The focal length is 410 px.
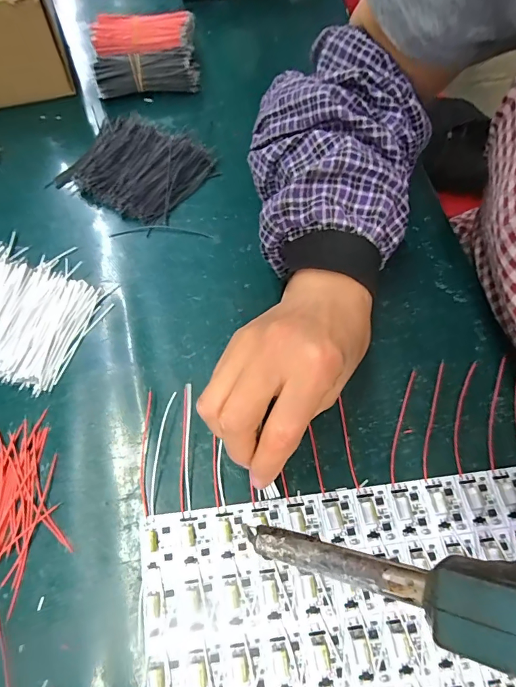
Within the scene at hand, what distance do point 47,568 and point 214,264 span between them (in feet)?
0.782

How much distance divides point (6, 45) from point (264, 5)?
28.7 centimetres

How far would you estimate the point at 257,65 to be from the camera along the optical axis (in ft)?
1.835

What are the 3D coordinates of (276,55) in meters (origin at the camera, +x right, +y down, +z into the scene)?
(0.020, -0.361, 0.554)

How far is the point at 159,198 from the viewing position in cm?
34.5

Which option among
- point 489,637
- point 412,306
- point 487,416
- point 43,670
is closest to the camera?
point 489,637

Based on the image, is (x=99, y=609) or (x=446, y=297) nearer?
(x=99, y=609)

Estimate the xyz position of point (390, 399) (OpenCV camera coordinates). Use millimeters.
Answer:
(91, 41, 287)

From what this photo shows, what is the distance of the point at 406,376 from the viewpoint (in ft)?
0.963

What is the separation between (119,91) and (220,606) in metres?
0.435

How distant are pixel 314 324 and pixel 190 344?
11.2cm

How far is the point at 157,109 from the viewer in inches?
15.55

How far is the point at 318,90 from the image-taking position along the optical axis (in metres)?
0.294

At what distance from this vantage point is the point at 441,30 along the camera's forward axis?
26.2cm

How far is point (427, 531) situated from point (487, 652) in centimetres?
13.1

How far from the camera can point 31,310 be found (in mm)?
289

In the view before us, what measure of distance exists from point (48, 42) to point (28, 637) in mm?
440

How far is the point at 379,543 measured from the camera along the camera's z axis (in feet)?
0.794

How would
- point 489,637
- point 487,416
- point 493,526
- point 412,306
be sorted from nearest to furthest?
point 489,637
point 493,526
point 487,416
point 412,306

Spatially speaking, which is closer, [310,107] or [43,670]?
[43,670]

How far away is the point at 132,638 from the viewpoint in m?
0.209

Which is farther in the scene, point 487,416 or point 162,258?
point 162,258

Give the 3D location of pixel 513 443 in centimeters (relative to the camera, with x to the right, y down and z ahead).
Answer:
(17.0, 6.9, 28.0)
